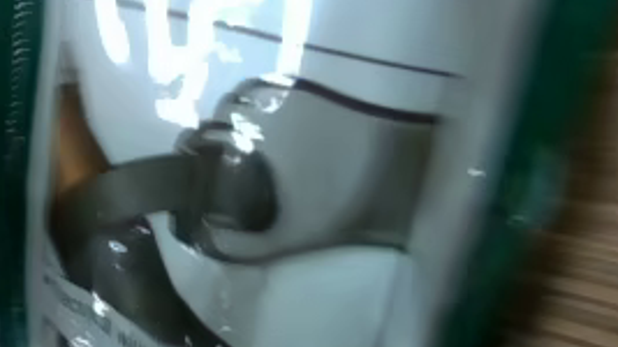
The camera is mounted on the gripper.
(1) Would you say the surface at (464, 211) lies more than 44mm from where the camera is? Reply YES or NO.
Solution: YES
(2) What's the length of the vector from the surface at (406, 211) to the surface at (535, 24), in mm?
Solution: Close to 22mm.
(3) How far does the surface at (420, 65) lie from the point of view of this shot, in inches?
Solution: Somewhere near 3.1in.
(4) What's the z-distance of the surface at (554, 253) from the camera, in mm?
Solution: 83mm or so.
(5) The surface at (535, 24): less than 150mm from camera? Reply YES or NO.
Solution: YES
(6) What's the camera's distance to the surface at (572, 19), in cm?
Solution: Somewhere near 7.5cm.
